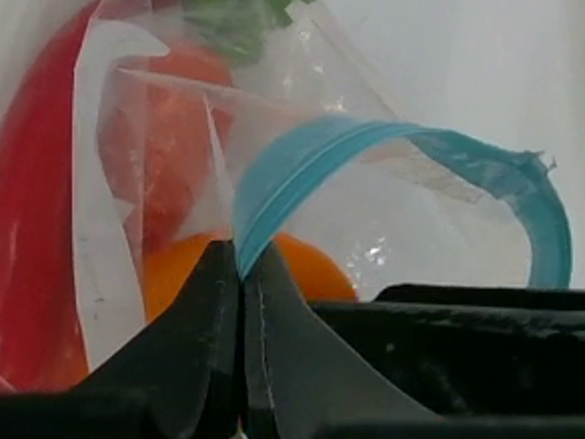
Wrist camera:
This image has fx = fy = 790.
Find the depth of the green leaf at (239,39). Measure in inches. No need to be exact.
Approximately 12 in.
